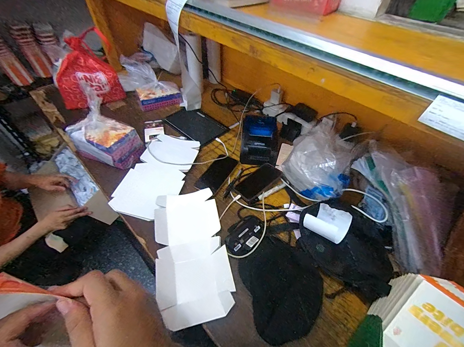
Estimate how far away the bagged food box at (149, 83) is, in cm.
92.9
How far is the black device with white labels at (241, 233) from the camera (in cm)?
54.4
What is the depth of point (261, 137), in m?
0.698
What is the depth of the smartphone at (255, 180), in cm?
66.9
